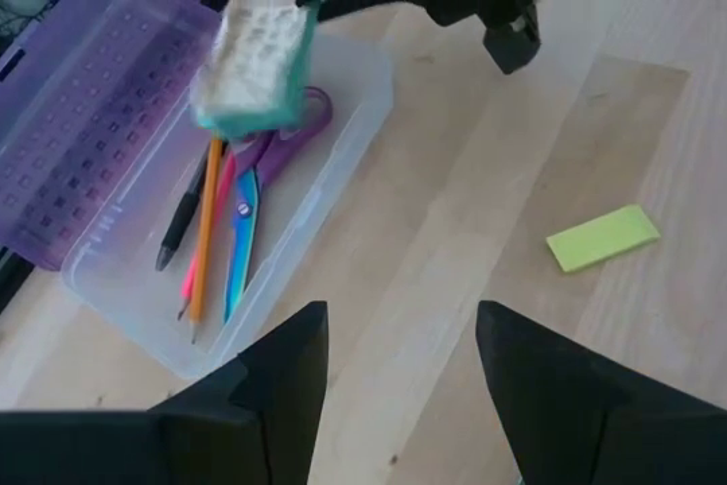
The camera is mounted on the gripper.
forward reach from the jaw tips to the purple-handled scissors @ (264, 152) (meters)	0.19
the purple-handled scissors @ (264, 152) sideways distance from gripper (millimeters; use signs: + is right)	-76
